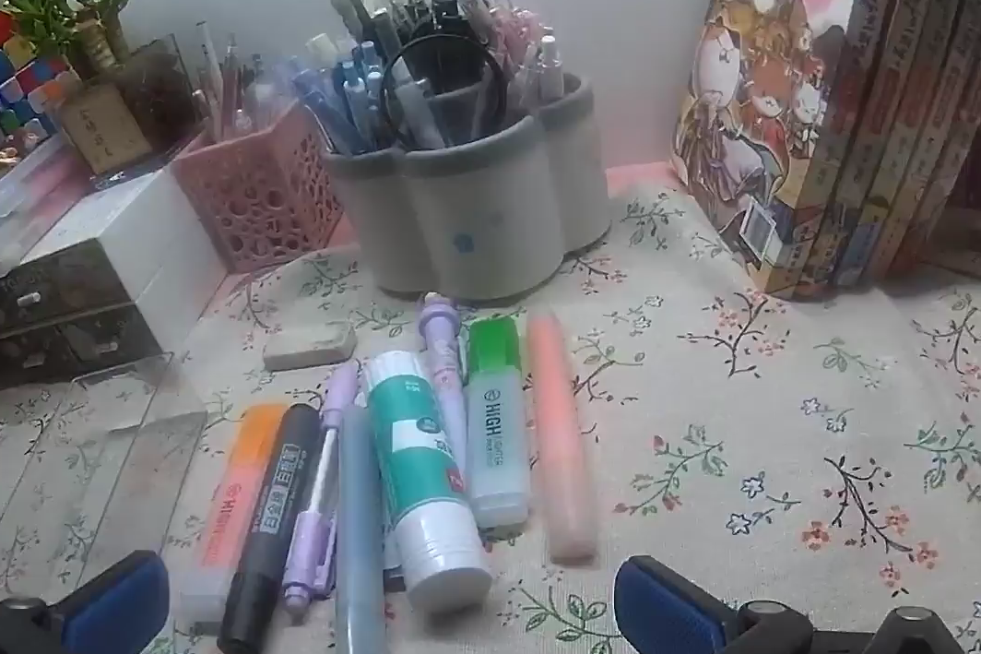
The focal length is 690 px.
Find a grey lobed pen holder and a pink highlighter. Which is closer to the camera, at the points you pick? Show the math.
Grey lobed pen holder: at (479, 219), depth ≈ 32.3 cm
Pink highlighter: at (567, 499), depth ≈ 24.2 cm
Compare the depths: 24.2 < 32.3
Closer to the camera: pink highlighter
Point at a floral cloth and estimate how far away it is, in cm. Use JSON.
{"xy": [848, 457], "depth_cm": 21.7}
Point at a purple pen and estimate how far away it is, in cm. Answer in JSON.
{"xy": [311, 532], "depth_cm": 26.9}
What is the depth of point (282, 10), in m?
0.396
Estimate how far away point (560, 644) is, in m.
0.210
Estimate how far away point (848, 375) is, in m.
0.241
